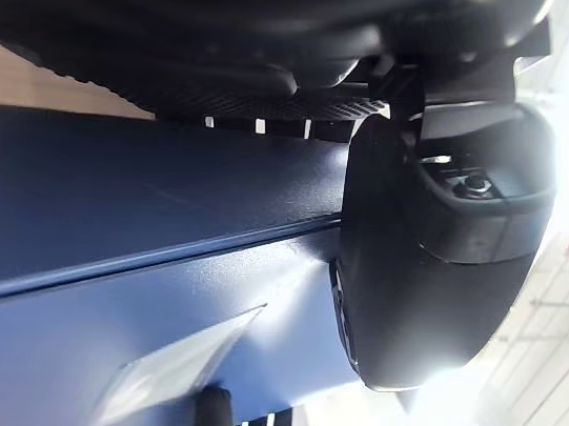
what depth is the point at <87, 232> at
In centimeters, please.
Answer: 7.3cm
Depth to the point at <128, 295>, please. In centimeters, please.
Answer: 7.3cm
What's the camera's distance to the point at <374, 66> in centimeters?
Answer: 5.5cm
How far does the camera sit from the point at <115, 378> in centimeters?
Answer: 8.8cm
Say the depth of the point at <207, 229>. In centimeters, please.
Answer: 7.9cm
I'd like the distance from the camera to the point at <99, 209>. In centimeters, please.
Answer: 8.0cm
How far is the point at <207, 229> away from the point at <364, 327> in centimeters?
Answer: 4.5cm
If I'm looking through this camera, how far away is the point at <364, 327> in centimeters?
Answer: 7.3cm
